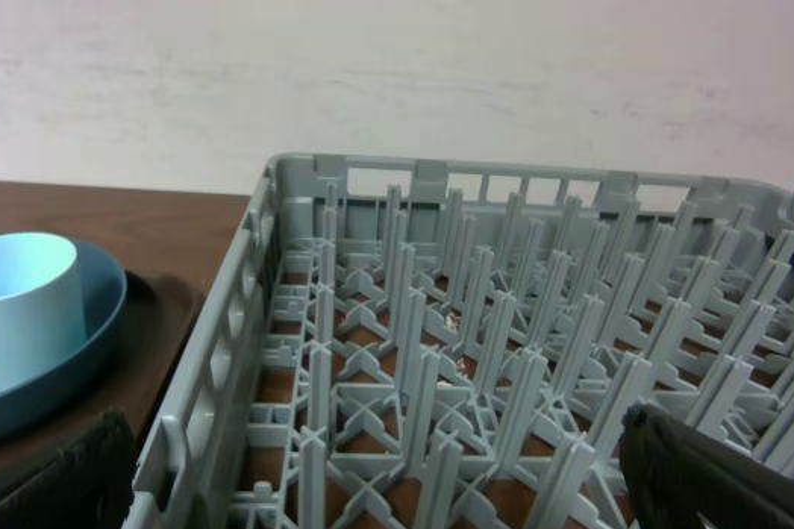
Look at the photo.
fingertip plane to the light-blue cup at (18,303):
15.8 centimeters.
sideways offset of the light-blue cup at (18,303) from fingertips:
18.8 centimeters to the left.
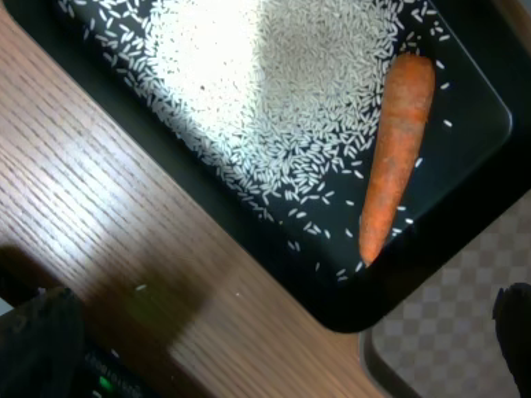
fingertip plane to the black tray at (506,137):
19.4 centimeters.
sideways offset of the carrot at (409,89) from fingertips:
6.9 centimeters to the right.
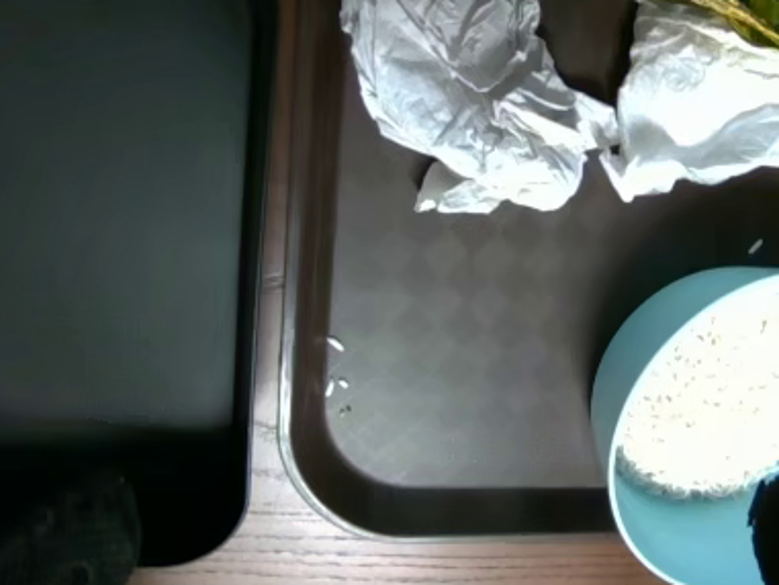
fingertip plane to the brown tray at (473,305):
13.5 centimeters.
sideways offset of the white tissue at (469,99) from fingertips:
0.7 centimeters to the right.
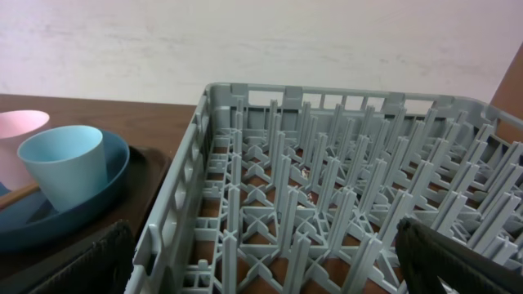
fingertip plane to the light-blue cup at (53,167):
15.2 centimeters.
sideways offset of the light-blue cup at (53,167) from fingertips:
20.3 centimeters to the left.
